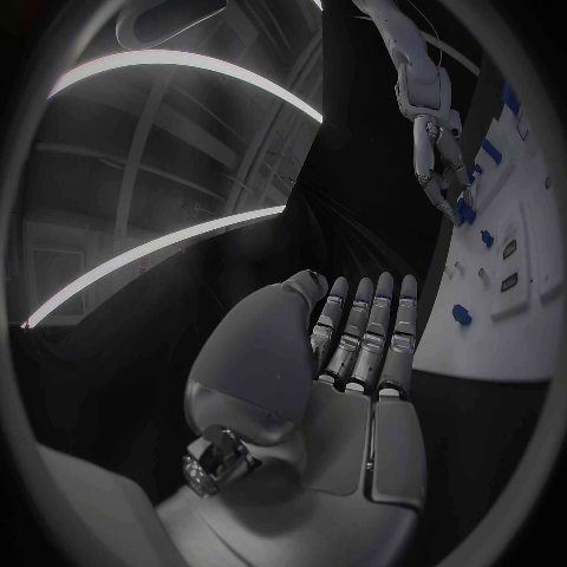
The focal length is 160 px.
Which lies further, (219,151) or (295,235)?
(219,151)

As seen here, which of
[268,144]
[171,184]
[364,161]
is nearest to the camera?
[364,161]

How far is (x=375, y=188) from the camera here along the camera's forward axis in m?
1.239

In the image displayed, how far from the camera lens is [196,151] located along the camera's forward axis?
1.724 metres

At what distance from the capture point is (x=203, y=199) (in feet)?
7.426

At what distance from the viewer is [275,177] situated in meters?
3.094

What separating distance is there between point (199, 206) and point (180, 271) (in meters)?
1.940

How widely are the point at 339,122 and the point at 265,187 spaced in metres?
2.007

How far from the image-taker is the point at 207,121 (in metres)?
1.566

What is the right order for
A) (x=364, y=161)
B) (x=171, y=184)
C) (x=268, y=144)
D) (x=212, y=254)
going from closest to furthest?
(x=212, y=254), (x=364, y=161), (x=171, y=184), (x=268, y=144)

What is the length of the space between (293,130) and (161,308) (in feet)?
10.935

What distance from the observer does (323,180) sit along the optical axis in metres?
1.495

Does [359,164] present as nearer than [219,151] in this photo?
Yes

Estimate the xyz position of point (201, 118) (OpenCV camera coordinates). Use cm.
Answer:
(-109.4, -170.1, 148.5)

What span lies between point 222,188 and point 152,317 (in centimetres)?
233.1

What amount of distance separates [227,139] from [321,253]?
2026 mm

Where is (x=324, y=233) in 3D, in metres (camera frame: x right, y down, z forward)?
(0.322, -0.356, 1.358)

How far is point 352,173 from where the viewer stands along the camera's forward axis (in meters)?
1.327

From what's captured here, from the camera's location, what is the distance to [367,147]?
3.951 feet

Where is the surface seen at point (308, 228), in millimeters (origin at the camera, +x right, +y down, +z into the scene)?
(196, -403, 1417)

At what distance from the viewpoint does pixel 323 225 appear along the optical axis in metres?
1.395

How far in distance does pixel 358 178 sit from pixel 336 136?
1.512ft

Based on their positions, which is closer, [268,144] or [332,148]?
[332,148]
